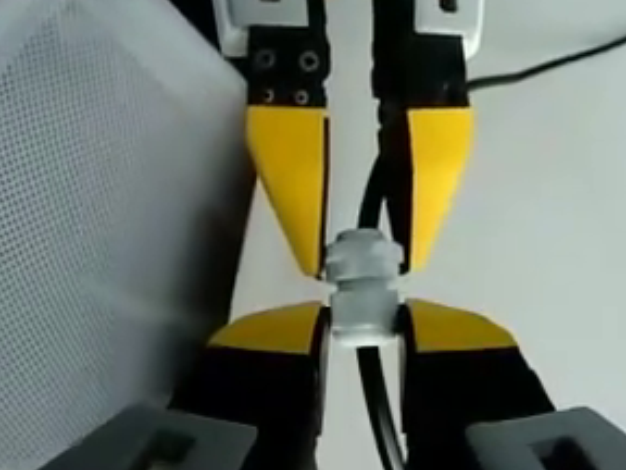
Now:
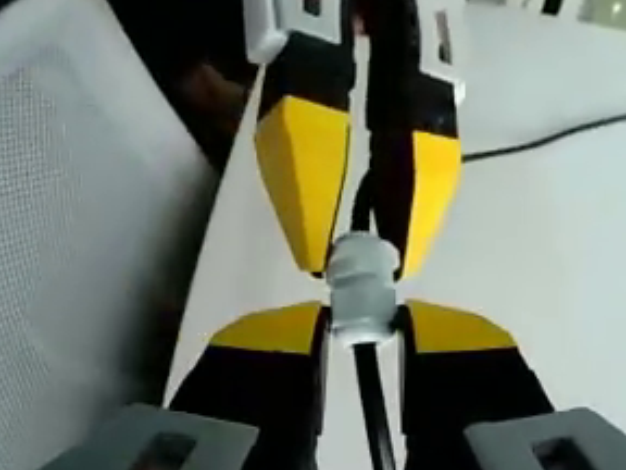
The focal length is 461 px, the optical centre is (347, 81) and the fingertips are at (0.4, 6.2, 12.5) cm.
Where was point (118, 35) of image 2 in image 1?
out of view
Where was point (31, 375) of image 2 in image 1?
[99, 327]
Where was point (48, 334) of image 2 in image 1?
[112, 284]
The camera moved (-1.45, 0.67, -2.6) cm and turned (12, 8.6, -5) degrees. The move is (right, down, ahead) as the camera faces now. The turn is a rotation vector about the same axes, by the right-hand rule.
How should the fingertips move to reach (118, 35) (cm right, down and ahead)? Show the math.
Match in image 1: out of view, so can't triangulate
Estimated depth ~ 29.2 cm
Right of the camera ~ -16.0 cm
Down from the camera ~ -3.2 cm
Offset = (right, down, depth) - fingertips = (-16.0, -3.2, 29.2) - (0.4, 6.2, 12.5) = (-16.4, -9.4, 16.7) cm
Between the fingers? no
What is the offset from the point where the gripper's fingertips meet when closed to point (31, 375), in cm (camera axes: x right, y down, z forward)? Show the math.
Match in image 1: (99, 327)
Lens distortion: too large to triangulate
Estimated depth ~ 17.6 cm
Right of the camera ~ -18.1 cm
Down from the camera ~ 16.8 cm
Offset = (right, down, depth) - fingertips = (-18.1, 16.8, 17.6) - (0.4, 6.2, 12.5) = (-18.5, 10.6, 5.1) cm
Between the fingers? no
